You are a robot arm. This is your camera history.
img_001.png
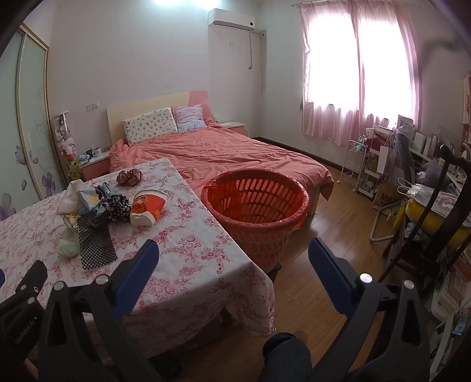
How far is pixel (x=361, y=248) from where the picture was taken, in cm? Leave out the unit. 112
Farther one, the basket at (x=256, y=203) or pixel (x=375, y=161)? pixel (x=375, y=161)
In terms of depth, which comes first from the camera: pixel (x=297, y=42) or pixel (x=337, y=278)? pixel (x=337, y=278)
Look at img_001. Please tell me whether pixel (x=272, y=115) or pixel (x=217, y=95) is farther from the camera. pixel (x=272, y=115)
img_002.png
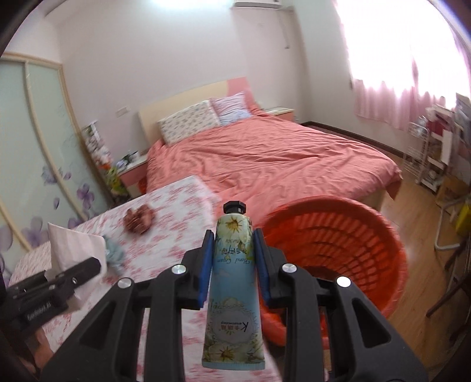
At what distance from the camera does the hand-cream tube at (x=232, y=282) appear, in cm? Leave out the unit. 9
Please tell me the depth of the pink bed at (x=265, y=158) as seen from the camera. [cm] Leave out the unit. 113
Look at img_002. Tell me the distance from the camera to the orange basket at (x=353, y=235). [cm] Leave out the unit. 32
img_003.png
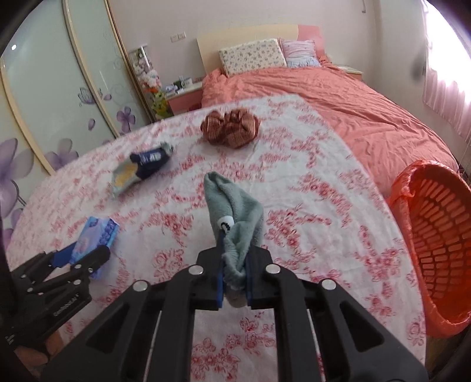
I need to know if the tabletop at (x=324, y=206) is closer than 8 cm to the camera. no
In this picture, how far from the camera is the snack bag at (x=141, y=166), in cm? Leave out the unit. 22
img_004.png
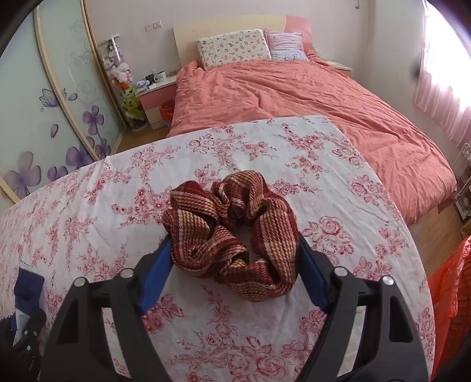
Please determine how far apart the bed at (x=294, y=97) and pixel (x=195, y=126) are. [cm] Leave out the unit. 56
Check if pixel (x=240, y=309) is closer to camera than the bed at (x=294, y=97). yes
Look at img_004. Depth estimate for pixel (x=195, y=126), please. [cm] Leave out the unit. 75
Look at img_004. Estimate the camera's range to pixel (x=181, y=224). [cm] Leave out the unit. 11
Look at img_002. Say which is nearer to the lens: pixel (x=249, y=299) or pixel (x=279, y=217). pixel (x=249, y=299)
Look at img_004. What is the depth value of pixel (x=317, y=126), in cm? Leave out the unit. 21
